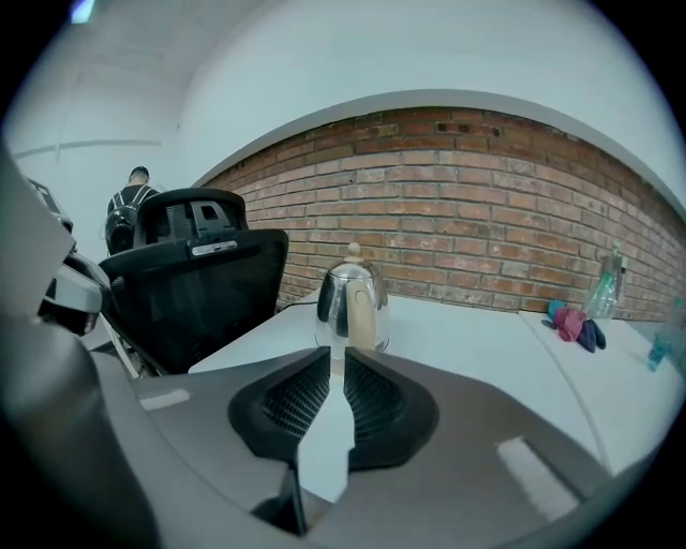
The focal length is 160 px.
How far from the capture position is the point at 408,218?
1.779 ft

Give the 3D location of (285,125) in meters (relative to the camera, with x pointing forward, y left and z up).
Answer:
(0.520, 0.222, 0.577)

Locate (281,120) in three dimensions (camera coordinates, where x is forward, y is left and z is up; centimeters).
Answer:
(51.2, 24.2, 60.5)

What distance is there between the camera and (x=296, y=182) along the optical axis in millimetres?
716

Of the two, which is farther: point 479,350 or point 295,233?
point 295,233

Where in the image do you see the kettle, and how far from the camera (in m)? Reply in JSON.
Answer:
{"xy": [351, 305], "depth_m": 0.209}

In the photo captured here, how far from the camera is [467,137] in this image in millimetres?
377

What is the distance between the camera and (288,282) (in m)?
0.883

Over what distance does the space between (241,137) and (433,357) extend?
46.24 inches

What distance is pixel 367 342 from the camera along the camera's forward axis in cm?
18.3

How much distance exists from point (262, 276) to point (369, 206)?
456 mm

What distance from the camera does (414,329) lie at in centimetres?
41.6

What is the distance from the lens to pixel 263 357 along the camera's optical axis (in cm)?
31.9

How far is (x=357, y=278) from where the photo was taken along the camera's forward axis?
10.60 inches

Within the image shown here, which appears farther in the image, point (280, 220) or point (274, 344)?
point (280, 220)

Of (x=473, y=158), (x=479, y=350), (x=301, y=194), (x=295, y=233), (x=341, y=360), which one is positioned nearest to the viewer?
(x=341, y=360)

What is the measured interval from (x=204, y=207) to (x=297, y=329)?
0.374m

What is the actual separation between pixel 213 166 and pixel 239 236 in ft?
3.092
